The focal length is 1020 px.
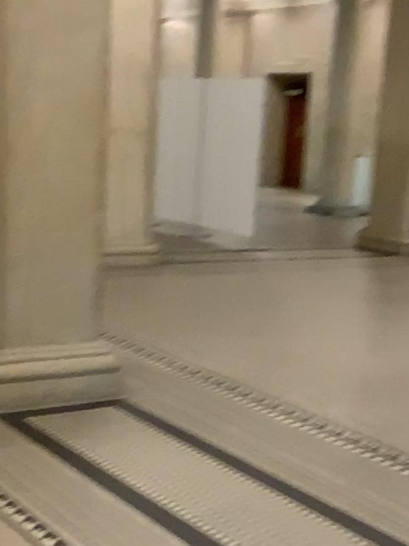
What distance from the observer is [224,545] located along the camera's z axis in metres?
3.43

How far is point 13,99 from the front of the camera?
189 inches

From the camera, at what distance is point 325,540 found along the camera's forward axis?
3.53 metres

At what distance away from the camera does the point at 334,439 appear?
15.3 ft
